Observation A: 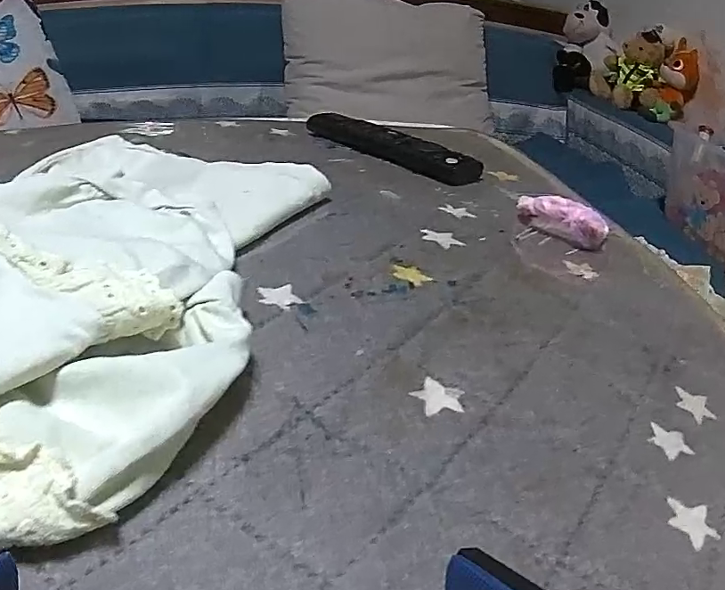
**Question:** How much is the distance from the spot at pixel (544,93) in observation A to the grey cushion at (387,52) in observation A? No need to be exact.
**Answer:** About 564 millimeters.

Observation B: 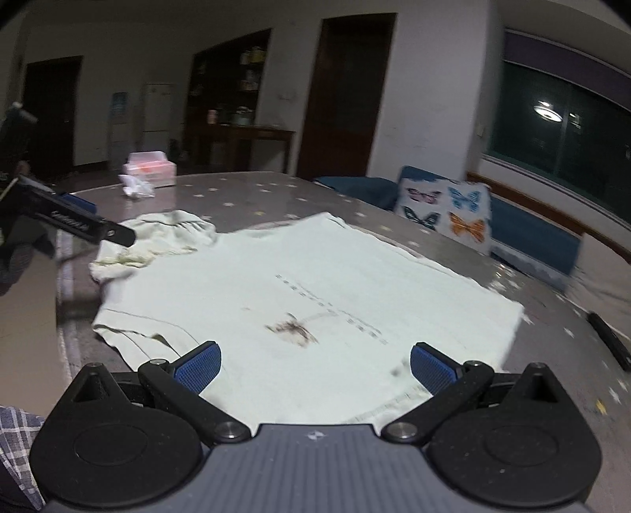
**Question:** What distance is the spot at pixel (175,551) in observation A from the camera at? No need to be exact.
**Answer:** About 171 millimeters.

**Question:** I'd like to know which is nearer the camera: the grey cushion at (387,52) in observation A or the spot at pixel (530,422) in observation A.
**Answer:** The spot at pixel (530,422) in observation A.

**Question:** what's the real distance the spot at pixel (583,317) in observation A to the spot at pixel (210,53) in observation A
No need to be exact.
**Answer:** About 1670 millimeters.

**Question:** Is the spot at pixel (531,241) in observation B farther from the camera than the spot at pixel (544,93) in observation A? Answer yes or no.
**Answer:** No.

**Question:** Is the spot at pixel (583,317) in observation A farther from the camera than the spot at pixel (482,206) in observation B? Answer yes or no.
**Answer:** No.

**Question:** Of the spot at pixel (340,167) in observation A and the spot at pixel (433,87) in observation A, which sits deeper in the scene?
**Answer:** The spot at pixel (433,87) in observation A.

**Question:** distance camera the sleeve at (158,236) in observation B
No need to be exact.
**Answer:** About 362 millimeters.

